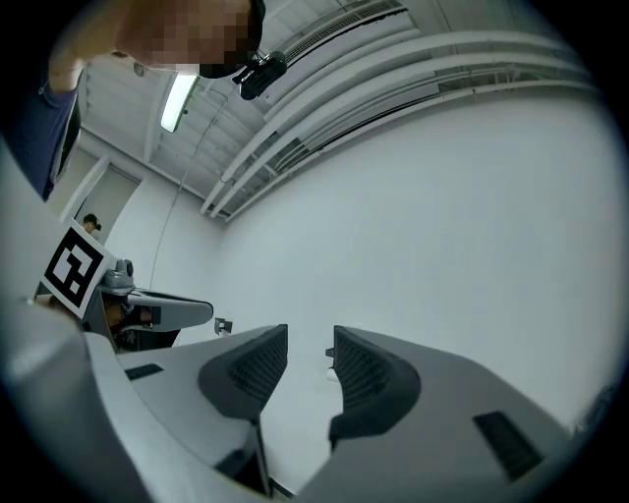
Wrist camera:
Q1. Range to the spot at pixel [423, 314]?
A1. 44.0 centimetres

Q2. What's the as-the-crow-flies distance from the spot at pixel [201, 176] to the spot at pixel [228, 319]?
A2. 197.8 centimetres

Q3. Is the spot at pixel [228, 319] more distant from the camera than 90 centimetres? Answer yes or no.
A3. yes

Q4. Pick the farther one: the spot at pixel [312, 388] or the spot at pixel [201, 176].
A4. the spot at pixel [201, 176]

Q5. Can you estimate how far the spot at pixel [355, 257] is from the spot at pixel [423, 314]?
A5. 37.6 centimetres

